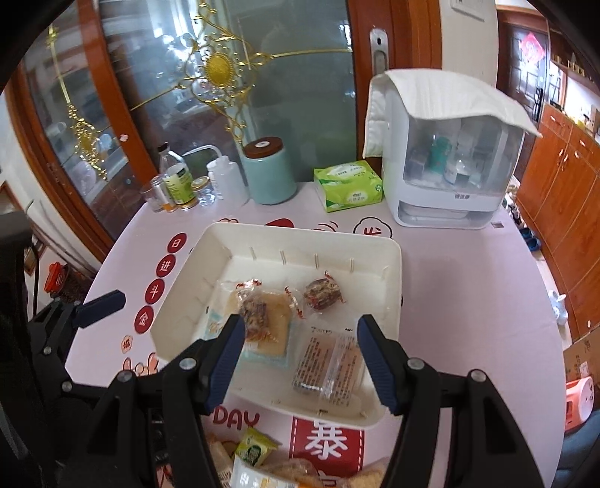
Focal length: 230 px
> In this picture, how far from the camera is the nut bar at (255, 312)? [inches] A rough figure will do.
Its depth is about 12 in.
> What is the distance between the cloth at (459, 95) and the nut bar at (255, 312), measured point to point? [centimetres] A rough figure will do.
About 43 cm apart.
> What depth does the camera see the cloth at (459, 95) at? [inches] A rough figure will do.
Maybe 8 in.
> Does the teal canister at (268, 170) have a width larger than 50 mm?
yep
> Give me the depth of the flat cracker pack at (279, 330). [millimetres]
Roughly 308 mm from the viewpoint.
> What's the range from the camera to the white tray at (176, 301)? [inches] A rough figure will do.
Approximately 12 in.
